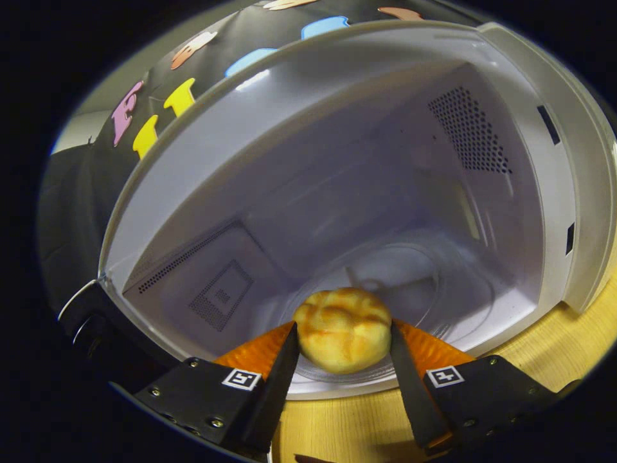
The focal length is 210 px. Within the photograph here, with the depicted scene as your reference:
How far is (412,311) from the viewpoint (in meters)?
0.149

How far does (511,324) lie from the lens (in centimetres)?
7.4

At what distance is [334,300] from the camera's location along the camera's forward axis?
12.8 cm

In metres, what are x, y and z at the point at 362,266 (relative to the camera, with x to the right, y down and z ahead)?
(0.069, 0.052, 0.262)

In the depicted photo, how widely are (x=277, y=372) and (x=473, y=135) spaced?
0.173 meters

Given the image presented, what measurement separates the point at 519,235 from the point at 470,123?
82mm

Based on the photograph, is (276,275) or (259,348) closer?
(259,348)

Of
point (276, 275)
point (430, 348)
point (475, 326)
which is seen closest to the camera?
point (430, 348)

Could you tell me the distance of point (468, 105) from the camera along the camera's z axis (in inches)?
2.54

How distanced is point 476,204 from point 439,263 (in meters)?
0.085

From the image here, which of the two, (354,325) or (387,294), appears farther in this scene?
(387,294)

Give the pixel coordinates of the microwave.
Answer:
(583, 161)

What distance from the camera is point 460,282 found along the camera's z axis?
14.1cm

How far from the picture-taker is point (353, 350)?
0.095m

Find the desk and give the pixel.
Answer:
(576,347)

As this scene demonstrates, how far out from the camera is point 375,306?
0.395 feet

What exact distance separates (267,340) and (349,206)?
0.250m

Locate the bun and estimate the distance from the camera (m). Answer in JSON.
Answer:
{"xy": [344, 329], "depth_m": 0.105}

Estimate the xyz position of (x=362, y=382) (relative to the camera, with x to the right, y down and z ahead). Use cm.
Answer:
(3.3, 12.8, 11.4)

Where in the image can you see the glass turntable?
(441, 289)

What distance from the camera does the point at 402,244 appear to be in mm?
246
